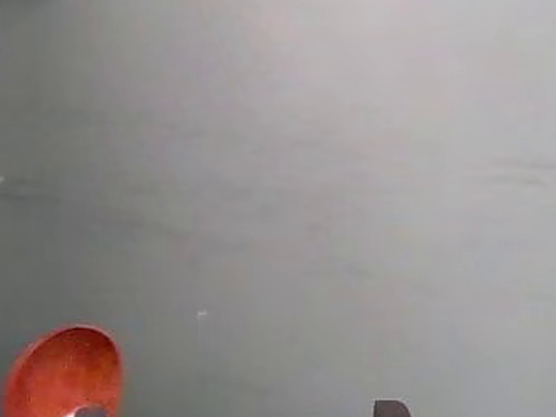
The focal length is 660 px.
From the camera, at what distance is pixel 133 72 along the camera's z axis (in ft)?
2.711

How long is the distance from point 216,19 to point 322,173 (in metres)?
0.225

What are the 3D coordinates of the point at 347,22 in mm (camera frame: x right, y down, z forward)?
(77, -211, 755)

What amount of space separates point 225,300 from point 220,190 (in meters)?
0.144

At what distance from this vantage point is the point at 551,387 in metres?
0.780

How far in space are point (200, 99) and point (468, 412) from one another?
1.603ft

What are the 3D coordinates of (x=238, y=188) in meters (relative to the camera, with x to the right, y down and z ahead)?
(-0.050, -0.025, 0.823)

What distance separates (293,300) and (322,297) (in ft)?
0.117

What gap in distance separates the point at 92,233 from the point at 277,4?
0.389 metres

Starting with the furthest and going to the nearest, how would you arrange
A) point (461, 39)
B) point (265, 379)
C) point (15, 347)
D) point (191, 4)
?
1. point (15, 347)
2. point (265, 379)
3. point (191, 4)
4. point (461, 39)

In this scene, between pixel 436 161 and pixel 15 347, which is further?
pixel 15 347

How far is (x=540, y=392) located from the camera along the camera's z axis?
784 millimetres

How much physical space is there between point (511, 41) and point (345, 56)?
0.173 metres

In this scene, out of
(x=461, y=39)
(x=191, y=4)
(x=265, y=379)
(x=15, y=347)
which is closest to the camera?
(x=461, y=39)

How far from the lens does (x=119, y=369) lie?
1.043 feet

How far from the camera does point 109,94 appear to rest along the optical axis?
0.839 metres

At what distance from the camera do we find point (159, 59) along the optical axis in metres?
0.814

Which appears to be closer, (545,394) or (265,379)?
(545,394)

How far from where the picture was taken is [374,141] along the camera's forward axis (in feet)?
2.540

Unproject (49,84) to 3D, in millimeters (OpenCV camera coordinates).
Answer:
(-309, -168, 858)

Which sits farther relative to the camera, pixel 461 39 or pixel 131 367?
pixel 131 367

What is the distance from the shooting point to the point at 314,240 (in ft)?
2.666

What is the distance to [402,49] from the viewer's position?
74.7 cm
